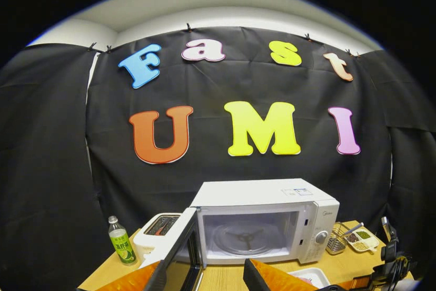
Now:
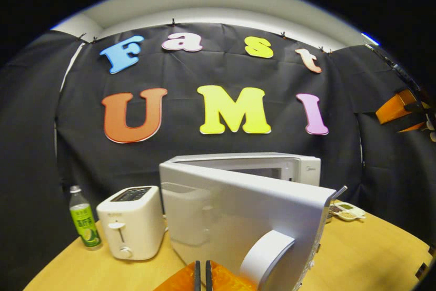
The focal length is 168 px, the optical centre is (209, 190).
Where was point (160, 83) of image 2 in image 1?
[185, 99]
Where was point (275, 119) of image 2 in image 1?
[306, 137]
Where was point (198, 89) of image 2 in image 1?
[225, 106]
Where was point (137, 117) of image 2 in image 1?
[165, 137]
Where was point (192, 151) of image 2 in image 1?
[222, 174]
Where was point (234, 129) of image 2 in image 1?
[263, 150]
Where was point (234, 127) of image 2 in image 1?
[263, 148]
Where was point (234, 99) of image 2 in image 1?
[263, 117]
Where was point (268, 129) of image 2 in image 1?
[297, 150]
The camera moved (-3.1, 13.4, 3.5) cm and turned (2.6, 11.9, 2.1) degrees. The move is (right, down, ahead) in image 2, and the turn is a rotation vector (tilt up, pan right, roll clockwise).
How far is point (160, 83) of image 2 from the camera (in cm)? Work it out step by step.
In image 1: (185, 99)
Lens distortion: too large to triangulate
Depth ≈ 59.6 cm
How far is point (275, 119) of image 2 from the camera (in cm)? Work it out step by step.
In image 1: (306, 137)
Lens distortion: too large to triangulate
Depth ≈ 71.3 cm
